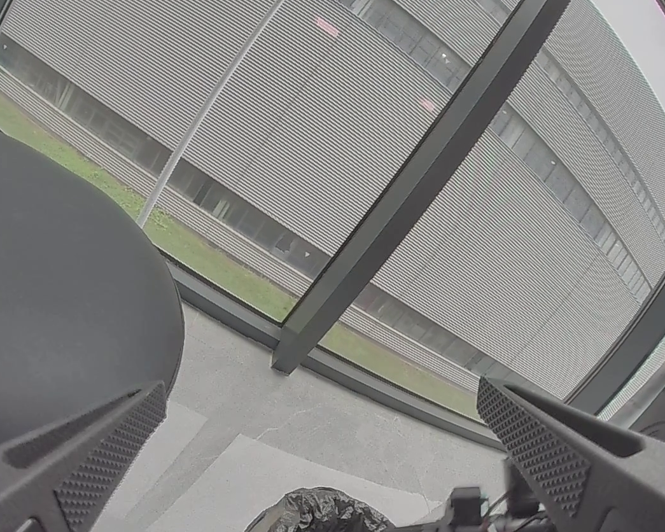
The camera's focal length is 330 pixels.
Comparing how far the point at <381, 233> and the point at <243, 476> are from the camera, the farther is the point at <381, 233>.
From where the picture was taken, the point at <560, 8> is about 649 mm away.
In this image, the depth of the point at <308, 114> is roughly 827 mm.
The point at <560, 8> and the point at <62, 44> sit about 1478 mm from each other.
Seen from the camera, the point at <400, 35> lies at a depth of 750 mm.
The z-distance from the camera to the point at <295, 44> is 742 mm.
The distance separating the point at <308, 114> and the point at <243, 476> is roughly 881 mm.
